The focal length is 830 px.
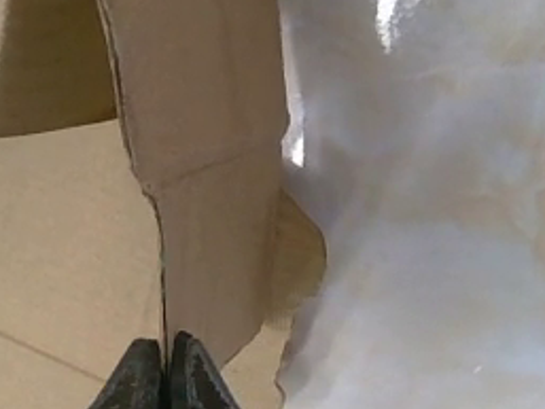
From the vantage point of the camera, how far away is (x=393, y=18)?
0.647 ft

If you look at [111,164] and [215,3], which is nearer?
[215,3]

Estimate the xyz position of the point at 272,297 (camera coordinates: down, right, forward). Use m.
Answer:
(0.024, 0.000, 0.216)

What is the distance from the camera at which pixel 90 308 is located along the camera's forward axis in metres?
0.236

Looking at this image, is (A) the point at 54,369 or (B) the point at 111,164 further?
(A) the point at 54,369

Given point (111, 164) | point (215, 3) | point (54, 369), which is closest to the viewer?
point (215, 3)

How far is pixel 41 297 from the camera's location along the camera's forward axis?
240mm

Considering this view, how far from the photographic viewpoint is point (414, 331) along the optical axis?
0.214 metres

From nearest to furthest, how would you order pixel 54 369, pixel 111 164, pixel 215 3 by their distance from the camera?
pixel 215 3 < pixel 111 164 < pixel 54 369

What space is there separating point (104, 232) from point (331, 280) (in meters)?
0.063

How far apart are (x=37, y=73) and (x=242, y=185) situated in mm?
60

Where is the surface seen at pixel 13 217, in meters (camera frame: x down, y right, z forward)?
(0.004, -0.075, 0.236)

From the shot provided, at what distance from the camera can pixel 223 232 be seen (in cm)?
16.8

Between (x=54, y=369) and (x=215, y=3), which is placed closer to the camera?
(x=215, y=3)

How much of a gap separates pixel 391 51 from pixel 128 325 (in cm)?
10.4

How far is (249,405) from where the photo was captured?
0.231m

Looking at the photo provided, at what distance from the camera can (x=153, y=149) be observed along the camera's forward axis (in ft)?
0.428

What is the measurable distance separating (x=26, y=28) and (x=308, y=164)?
0.331 ft

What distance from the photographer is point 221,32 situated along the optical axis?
163 mm

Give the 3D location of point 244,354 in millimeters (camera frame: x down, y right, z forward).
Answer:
(41, -8, 224)

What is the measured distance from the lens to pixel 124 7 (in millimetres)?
122

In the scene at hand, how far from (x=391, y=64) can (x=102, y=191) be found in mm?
83

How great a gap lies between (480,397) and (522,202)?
0.169 feet
